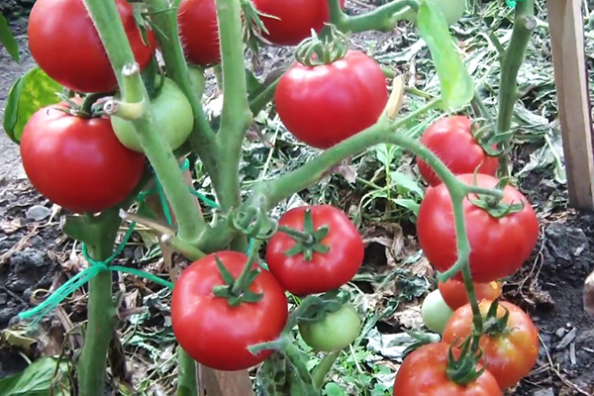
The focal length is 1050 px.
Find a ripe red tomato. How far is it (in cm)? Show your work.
Position in the image: (78, 160)
Edge pixels: (23, 131), (133, 189)
Size in pixels = √((133 - 23)² + (189 - 131)²) = 124 px
Real size ≈ 7.6 cm
Distance = focal length · real size / size in pixels = 1050 · 7.6 / 124 = 64.4 cm
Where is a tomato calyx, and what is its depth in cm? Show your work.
Position in the image: (307, 238)
Edge pixels: (304, 211), (313, 257)
Size in pixels = √((313 - 304)² + (257 - 211)²) = 47 px
Real size ≈ 2.8 cm
Distance = focal length · real size / size in pixels = 1050 · 2.8 / 47 = 62.6 cm
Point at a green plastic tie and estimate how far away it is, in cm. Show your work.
Position in the image: (106, 263)
Edge pixels: (21, 319), (205, 196)
Size in pixels = √((205 - 21)² + (319 - 196)²) = 221 px
Real size ≈ 15.9 cm
Distance = focal length · real size / size in pixels = 1050 · 15.9 / 221 = 75.5 cm
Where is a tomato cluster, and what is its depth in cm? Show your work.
Position in the image: (270, 314)
Edge pixels: (179, 342), (361, 243)
Size in pixels = √((361 - 179)² + (342 - 243)²) = 207 px
Real size ≈ 12.1 cm
Distance = focal length · real size / size in pixels = 1050 · 12.1 / 207 = 61.4 cm
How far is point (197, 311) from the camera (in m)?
0.60
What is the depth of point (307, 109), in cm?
62.3
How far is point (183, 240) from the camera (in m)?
0.63
